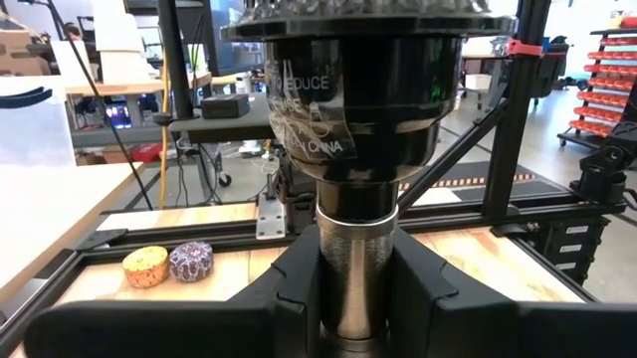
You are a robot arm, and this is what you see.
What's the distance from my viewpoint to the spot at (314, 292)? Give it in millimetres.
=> The spot at (314, 292) appears at a camera distance of 67 mm.
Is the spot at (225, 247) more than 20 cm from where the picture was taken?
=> yes
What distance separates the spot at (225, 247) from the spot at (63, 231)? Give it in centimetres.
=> The 3D distance between the spot at (225, 247) and the spot at (63, 231) comes to 25.7 cm.
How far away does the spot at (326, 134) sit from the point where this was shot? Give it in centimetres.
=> From where the picture was taken, the spot at (326, 134) is about 6.5 cm away.
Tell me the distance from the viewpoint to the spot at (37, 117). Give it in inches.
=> The distance from the camera to the spot at (37, 117) is 25.0 in.
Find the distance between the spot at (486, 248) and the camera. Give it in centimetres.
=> The depth of the spot at (486, 248) is 48.6 cm.
